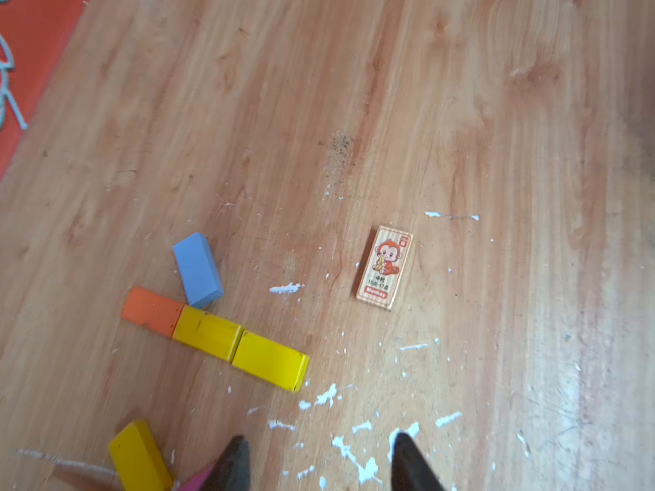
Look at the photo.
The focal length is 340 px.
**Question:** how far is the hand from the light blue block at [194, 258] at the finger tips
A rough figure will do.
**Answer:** Approx. 26 centimeters.

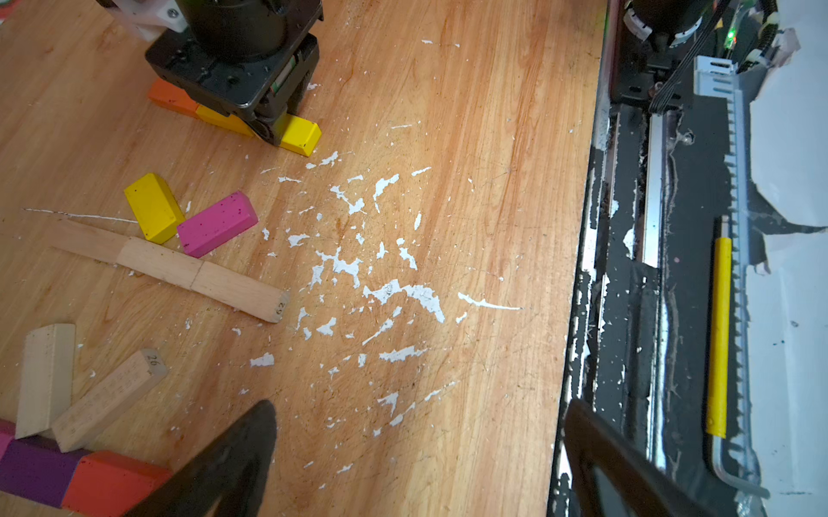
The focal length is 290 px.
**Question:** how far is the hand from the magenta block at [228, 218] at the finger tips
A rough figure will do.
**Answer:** Approx. 24 centimeters.

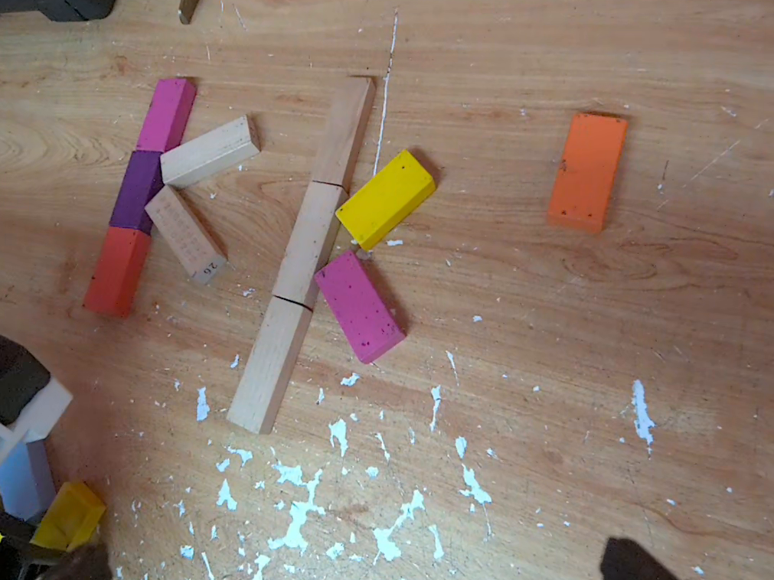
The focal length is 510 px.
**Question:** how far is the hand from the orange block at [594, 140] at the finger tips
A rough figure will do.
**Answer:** Approx. 27 centimeters.

